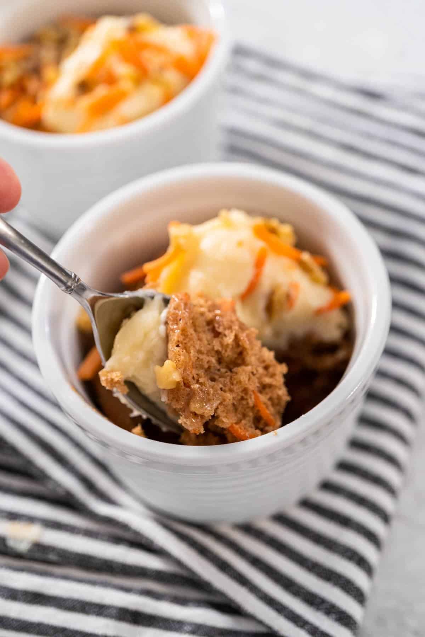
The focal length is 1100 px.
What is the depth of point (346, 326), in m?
0.289
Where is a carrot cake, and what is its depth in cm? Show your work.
Location: (236, 337)
Edges: (106, 414), (326, 265)
Apparent size = sqrt((326 - 106)^2 + (414 - 265)^2) = 266 px
True size: about 6.6 cm
Depth = focal length * true size / apparent size = 1100 * 6.6 / 266 = 27.3 cm
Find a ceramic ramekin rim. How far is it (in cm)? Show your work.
Location: (244, 447)
Edges: (47, 383), (384, 271)
Apparent size = sqrt((384 - 47)^2 + (383 - 271)^2) = 355 px
True size: about 8.5 cm
Depth = focal length * true size / apparent size = 1100 * 8.5 / 355 = 26.3 cm
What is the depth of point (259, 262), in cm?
27.7
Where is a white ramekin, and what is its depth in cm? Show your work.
Location: (137, 242)
Edges: (191, 165), (242, 520)
Apparent size = sqrt((242 - 191)^2 + (520 - 165)^2) = 359 px
True size: about 9.1 cm
Depth = focal length * true size / apparent size = 1100 * 9.1 / 359 = 27.9 cm
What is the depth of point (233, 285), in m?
0.274
